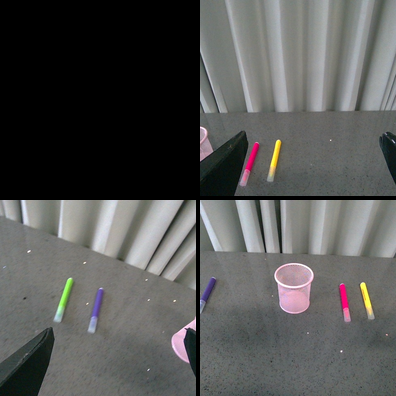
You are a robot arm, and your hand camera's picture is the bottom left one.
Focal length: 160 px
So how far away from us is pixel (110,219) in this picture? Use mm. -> Roughly 484 mm
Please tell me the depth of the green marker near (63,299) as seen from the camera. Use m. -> Roughly 0.390 m
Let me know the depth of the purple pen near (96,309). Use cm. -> Roughly 39.8 cm
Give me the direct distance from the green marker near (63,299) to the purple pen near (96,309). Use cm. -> Roughly 8.2 cm
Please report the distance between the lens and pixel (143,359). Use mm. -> Roughly 352 mm
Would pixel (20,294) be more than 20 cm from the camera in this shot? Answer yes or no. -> Yes
